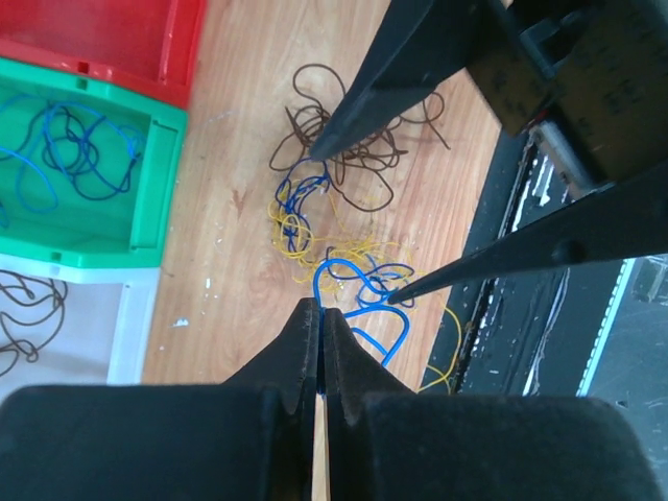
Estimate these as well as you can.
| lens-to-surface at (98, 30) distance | 13.5 in. |
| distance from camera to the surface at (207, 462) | 1.2 in. |
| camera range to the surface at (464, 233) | 16.1 in. |
